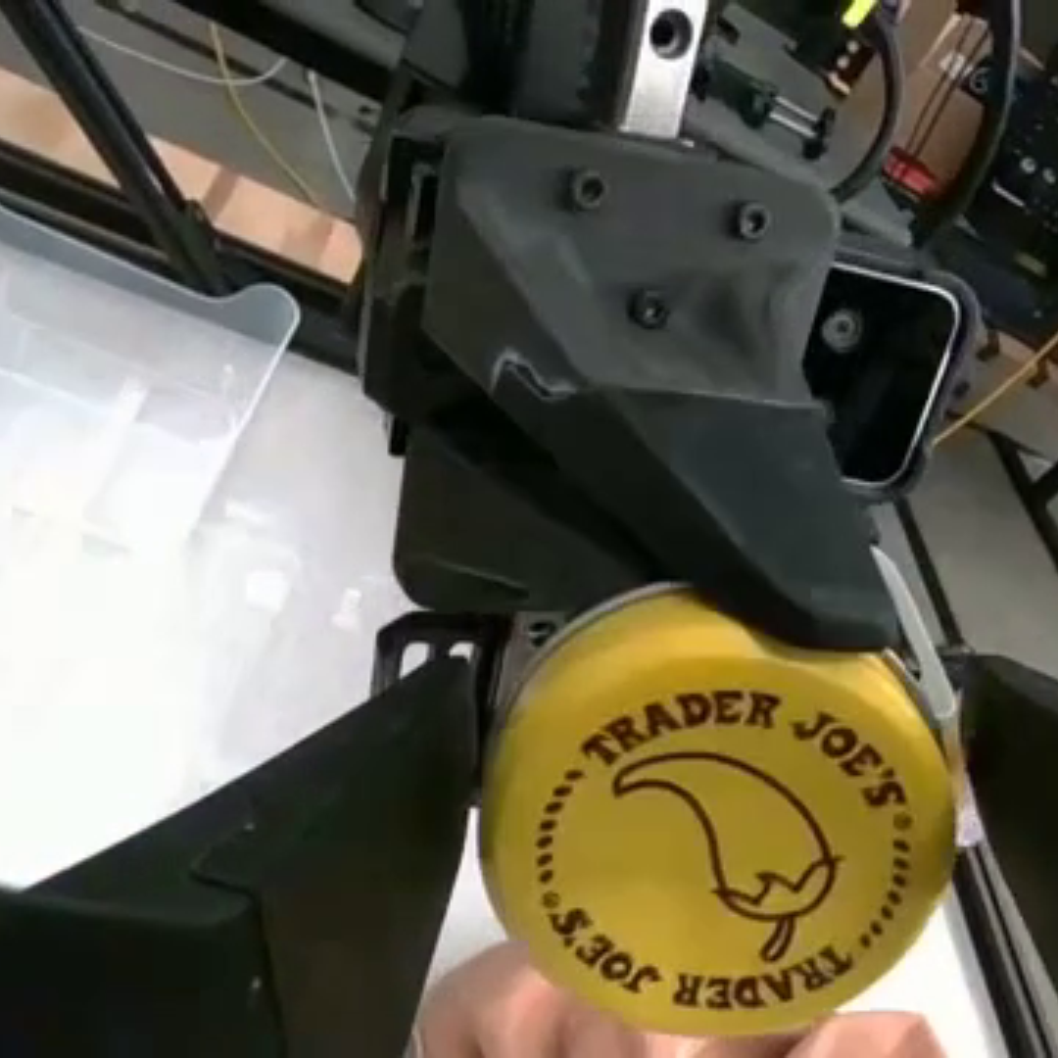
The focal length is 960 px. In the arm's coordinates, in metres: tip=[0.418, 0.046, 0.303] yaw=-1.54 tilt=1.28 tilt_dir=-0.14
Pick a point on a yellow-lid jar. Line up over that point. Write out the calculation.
Yellow-lid jar: at (718, 815)
Where the gripper would land: (736, 693)
Gap right in the image ≈ -0.005 m
Gap up in the image ≈ -0.018 m
Image right, in the arm's axes = (cos(yaw), sin(yaw)) = (cos(-1.54), sin(-1.54)) = (0.031, -1.000)
Image up, in the arm's axes = (-sin(yaw), cos(yaw)) = (1.000, 0.031)
Move = gap right · image right + gap up · image up = -0.005 · (0.031, -1.000) + (-0.018) · (1.000, 0.031) = (-0.018, 0.004) m
Goal = tip + move = (0.418, 0.046) + (-0.018, 0.004) = (0.400, 0.050) m
Distance to move = √((-0.018)² + 0.004²) = 0.018 m
Already lined up (within 0.02 m)? 0.018 < 0.02, so yes
